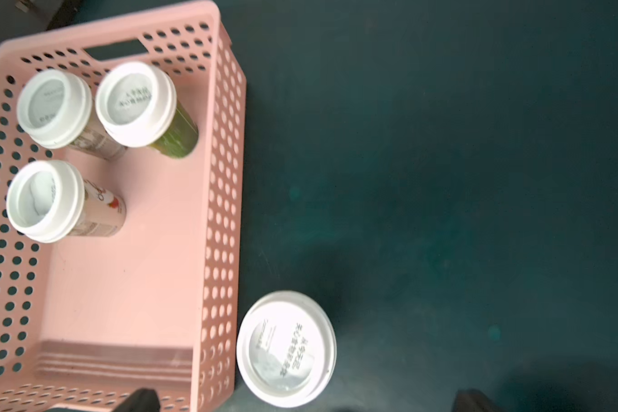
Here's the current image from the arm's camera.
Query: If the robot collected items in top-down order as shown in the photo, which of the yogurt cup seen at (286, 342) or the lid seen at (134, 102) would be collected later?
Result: The yogurt cup
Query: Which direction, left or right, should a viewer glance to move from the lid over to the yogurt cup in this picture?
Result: Right
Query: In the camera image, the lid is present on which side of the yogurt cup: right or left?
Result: Left
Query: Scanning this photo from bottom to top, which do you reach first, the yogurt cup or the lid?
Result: The yogurt cup
